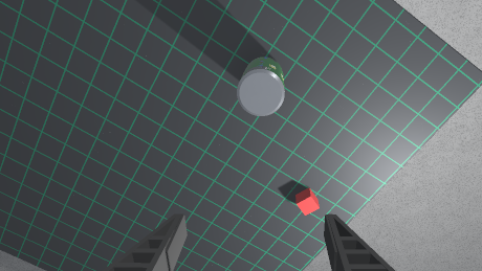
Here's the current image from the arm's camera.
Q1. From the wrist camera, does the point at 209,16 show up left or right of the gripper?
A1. Left

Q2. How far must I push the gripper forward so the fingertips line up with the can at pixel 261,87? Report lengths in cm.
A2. Roughly 29.6 cm

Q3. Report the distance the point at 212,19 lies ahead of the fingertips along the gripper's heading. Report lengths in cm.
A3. Roughly 41.7 cm

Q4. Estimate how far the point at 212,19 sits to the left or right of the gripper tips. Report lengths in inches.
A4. 3.6 in left

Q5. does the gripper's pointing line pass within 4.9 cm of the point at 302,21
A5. No

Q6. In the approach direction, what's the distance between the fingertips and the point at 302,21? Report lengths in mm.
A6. Roughly 415 mm

